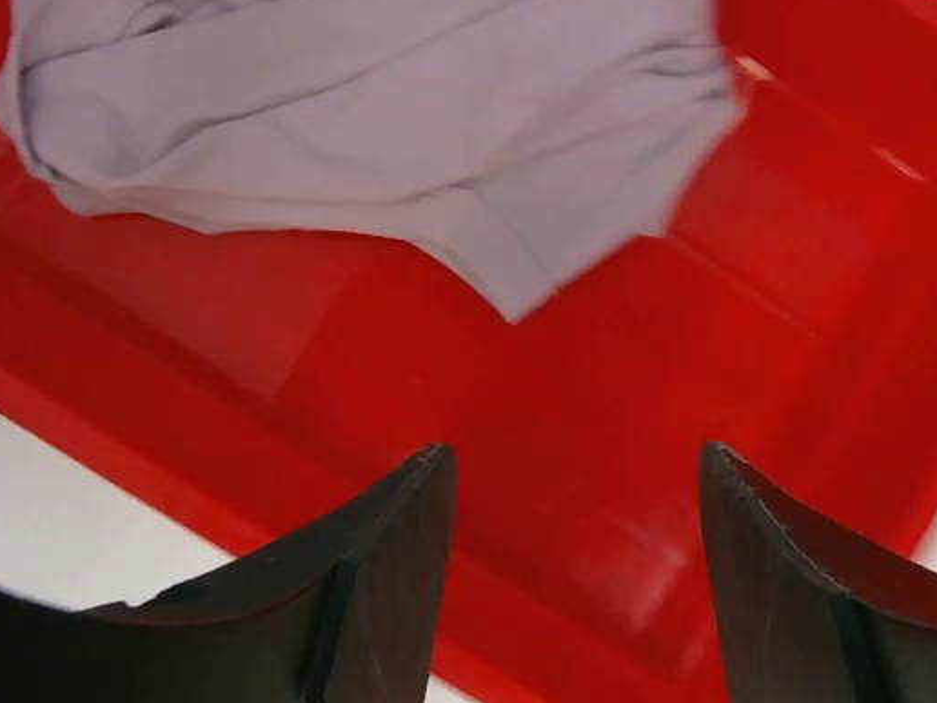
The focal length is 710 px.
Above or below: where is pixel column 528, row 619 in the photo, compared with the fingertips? Below
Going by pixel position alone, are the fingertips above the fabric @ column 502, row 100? No
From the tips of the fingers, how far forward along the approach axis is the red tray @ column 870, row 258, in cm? Around 16cm
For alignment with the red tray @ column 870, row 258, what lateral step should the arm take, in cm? 13cm to the right
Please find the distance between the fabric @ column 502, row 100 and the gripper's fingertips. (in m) Around 0.18m
